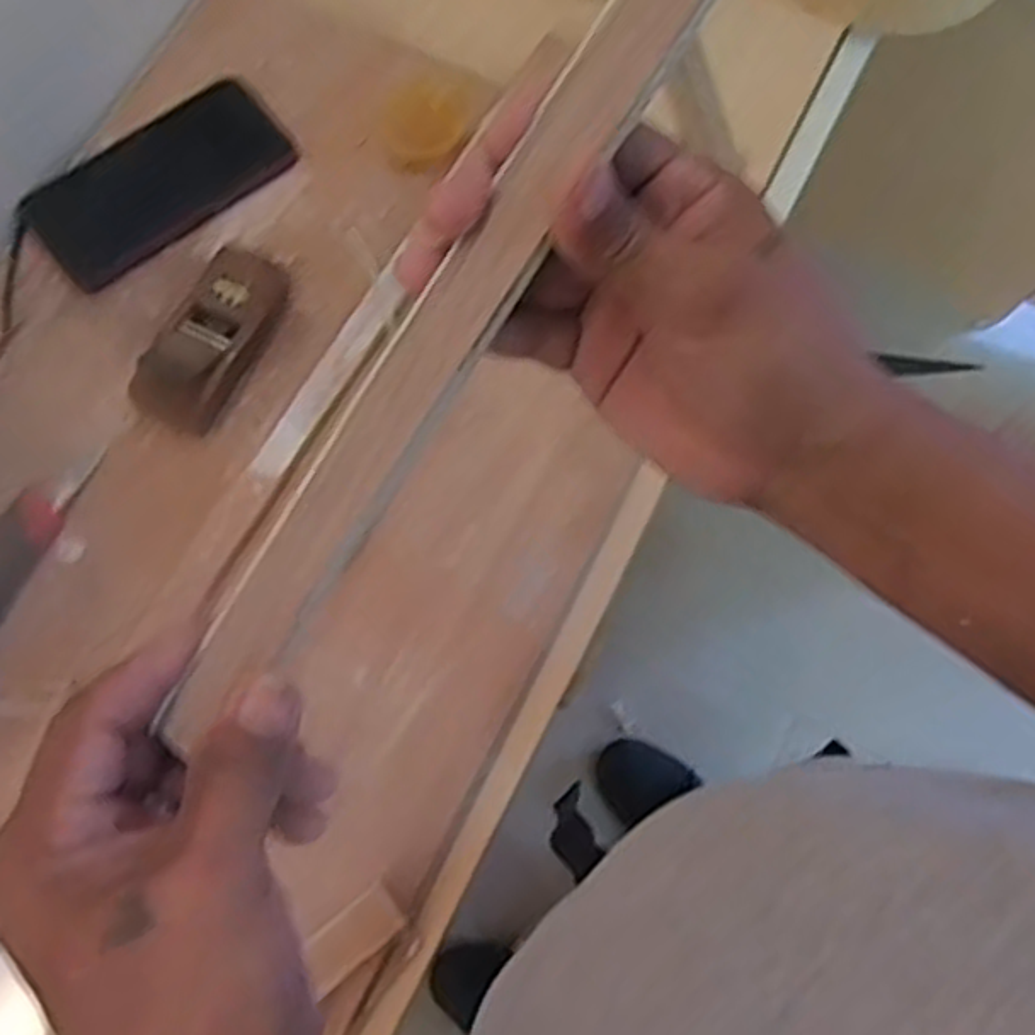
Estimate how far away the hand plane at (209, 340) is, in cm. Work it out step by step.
Opposite edges: (266, 257), (157, 420)
Actual span across the view ≈ 11.1 cm
Span in pixels = √((266 - 157)² + (420 - 257)²) = 196 px
Focal length ≈ 1050 px
Distance = focal length × actual span / span in pixels = 1050 × 11.1 / 196 = 59.5 cm
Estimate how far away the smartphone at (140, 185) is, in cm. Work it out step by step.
Opposite edges: (47, 252), (268, 109)
Actual span across the view ≈ 15.8 cm
Span in pixels = √((268 - 47)² + (252 - 109)²) = 263 px
Distance = focal length × actual span / span in pixels = 1050 × 15.8 / 263 = 63.1 cm
